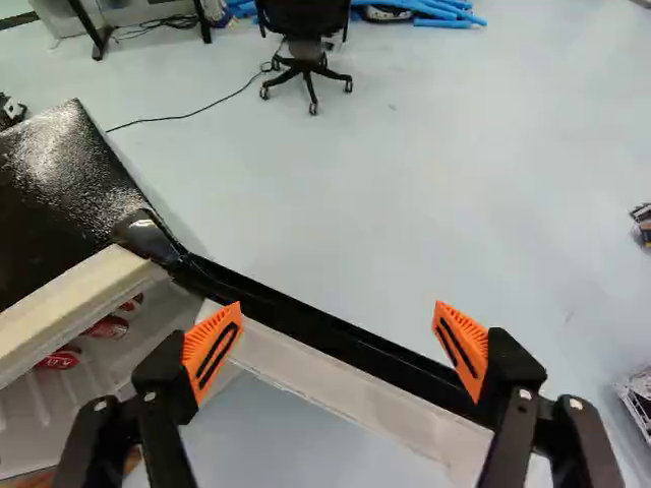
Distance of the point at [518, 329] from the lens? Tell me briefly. Close to 107.0 centimetres.
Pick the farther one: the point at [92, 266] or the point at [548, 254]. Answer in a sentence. The point at [548, 254] is the farther one.
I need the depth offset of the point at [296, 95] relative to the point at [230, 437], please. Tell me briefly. About 94.1 centimetres further away.
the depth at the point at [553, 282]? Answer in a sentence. It's roughly 117.9 centimetres from the lens.
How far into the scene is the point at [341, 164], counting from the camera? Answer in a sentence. Its depth is about 148.0 centimetres.
